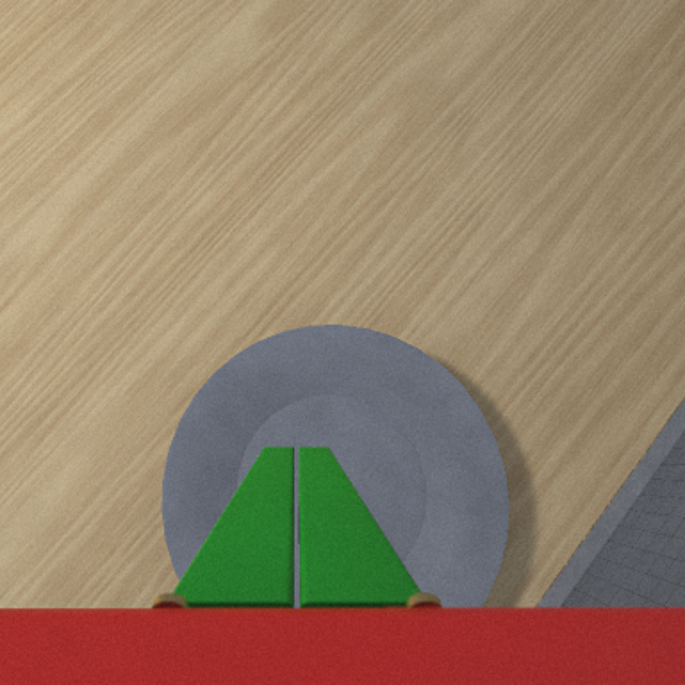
(1) Determine the displacement, expressed in the gripper frame, that brings the fingertips to point column 478, row 575. Reply in plain English.
Solution: Reaching point column 478, row 575 means the fingers travel 0.123m to the right, 0.201m down and 0.144m forward.
(2) Is the plate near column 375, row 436 positioned less than 0.5m from the arm's fingertips?
Solution: Yes
(3) How far should I advance the hand so its fingertips are level with point column 635, row 241? Reply in plain English.
Solution: Point column 635, row 241 lies ahead of the gripper tips, along the gripper axis, by 0.299m.
(4) If I wanted my jaws lined up with point column 635, row 241, how far would I slide sideways? Reply in plain English.
Solution: Laterally, point column 635, row 241 lies away from the gripper tips by 0.273m to the right.
(5) pointing at point column 498, row 486: required horizontal and vertical move
Reply in plain English.
Solution: The horizontal and vertical correction to target point column 498, row 486 is 0.141m to the right and 0.154m down.
(6) Still short of point column 498, row 486 after the jaws advance 0.3m straight ahead?
Solution: No
